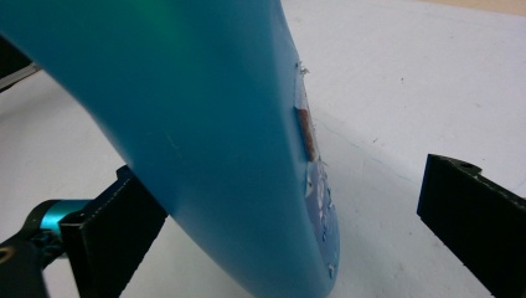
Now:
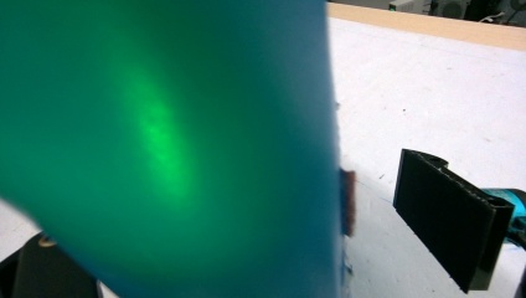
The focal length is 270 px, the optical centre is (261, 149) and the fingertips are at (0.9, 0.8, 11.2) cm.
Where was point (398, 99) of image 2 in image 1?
[398, 69]
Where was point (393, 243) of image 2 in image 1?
[380, 197]
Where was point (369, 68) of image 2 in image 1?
[372, 39]
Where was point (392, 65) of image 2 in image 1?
[396, 35]
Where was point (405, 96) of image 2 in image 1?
[404, 65]
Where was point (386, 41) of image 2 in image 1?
[392, 11]
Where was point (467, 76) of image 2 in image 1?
[467, 44]
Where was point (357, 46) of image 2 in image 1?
[363, 17]
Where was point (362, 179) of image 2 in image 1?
[358, 142]
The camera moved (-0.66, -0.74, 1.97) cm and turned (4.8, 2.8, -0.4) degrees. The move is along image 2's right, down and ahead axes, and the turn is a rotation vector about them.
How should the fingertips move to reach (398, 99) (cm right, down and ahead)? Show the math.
Match in image 1: (398, 69)
Lens distortion: small
With the camera's turn undone = (398, 69) rotated by (-4.8, -2.8, 0.4) degrees = (380, 95)
Disparity in x = 380 − 398 = -18 px
Pixels from centre = 380 − 261 = 119 px
Depth = (focal length × move right − pixels from centre × move ahead) / disparity = (270 × (-0.66) − 119 × 1.97) / (-18) = (-178.2 − 234.43) / (-18) = -412.63 / (-18) = 22.9 cm
Right of the camera = (x − centre x) × depth / focal length = (398 − 261) × 22.9 / 270 = 11.6 cm
Down from the camera = (y − centre y) × depth / focal length = (99 − 149) × 22.9 / 270 = -4.2 cm
From the fingertips = (right, down, depth) − fingertips = (11.6, -4.2, 22.9) − (0.9, 0.8, 11.2) = (10.7, -5.0, 11.7) cm
Would the fingertips close on that exact spot? no
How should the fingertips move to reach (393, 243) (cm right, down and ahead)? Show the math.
Match in image 1: (380, 197)
Lens distortion: small
With the camera's turn undone = (380, 197) rotated by (-4.8, -2.8, 0.4) degrees = (366, 220)
Disparity in x = 366 − 393 = -27 px
Pixels from centre = 366 − 261 = 105 px
Depth = (focal length × move right − pixels from centre × move ahead) / disparity = (270 × (-0.66) − 105 × 1.97) / (-27) = (-178.2 − 206.85) / (-27) = -385.05 / (-27) = 14.3 cm
Right of the camera = (x − centre x) × depth / focal length = (393 − 261) × 14.3 / 270 = 7.0 cm
Down from the camera = (y − centre y) × depth / focal length = (243 − 149) × 14.3 / 270 = 5.0 cm
From the fingertips = (right, down, depth) − fingertips = (7.0, 5.0, 14.3) − (0.9, 0.8, 11.2) = (6.1, 4.2, 3.1) cm
Would the fingertips close on that exact spot? no
